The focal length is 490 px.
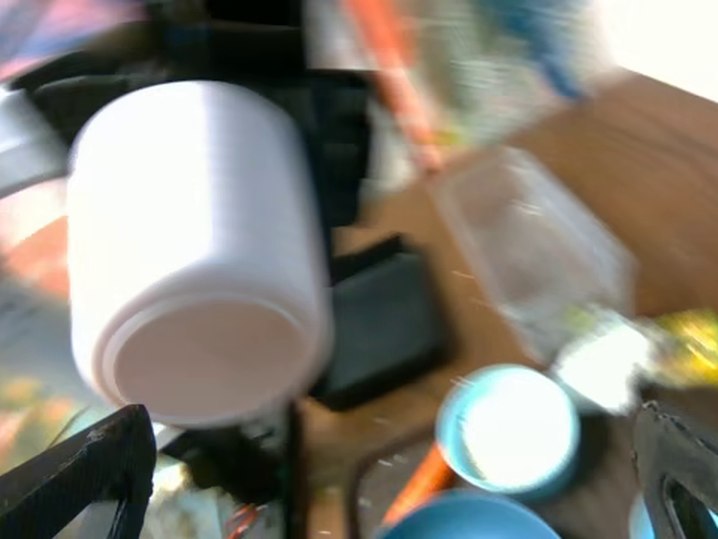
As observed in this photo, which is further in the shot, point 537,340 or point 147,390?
point 537,340

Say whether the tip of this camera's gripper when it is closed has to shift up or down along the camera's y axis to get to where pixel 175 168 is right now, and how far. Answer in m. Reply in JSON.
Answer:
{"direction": "up", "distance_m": 0.061}

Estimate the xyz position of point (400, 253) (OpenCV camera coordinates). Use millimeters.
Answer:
(68, -25, 776)

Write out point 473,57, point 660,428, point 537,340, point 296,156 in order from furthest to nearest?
point 473,57 → point 537,340 → point 296,156 → point 660,428

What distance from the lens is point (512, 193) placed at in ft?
2.355

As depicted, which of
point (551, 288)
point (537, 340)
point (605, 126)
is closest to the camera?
point (537, 340)

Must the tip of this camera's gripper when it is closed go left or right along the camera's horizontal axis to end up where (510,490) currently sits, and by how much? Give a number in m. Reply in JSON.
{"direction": "right", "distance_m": 0.120}

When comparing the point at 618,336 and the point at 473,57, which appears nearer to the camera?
the point at 618,336

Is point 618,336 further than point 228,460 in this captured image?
No

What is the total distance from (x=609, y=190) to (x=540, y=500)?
44.4 centimetres

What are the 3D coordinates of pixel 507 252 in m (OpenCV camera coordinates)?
(0.209, -0.024, 0.665)

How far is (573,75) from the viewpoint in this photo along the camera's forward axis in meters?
0.885

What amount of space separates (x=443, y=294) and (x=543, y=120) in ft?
1.463

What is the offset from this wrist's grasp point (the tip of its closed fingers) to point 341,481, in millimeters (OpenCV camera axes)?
(-25, 195, 433)

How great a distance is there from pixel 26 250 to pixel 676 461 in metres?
1.225

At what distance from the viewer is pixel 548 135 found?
2.759 feet

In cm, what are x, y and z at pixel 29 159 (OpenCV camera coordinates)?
(-17.9, -6.0, 27.7)

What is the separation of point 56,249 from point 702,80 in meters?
1.234

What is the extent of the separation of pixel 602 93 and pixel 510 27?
208mm

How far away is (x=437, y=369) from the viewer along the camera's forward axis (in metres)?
0.577

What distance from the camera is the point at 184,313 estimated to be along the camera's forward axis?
0.114 m

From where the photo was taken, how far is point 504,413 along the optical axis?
469mm

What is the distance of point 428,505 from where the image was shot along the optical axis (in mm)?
408

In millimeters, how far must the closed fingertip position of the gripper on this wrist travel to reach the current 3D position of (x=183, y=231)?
68

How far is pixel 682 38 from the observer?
2.262 ft

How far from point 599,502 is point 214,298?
40.0 centimetres

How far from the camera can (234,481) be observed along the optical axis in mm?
521
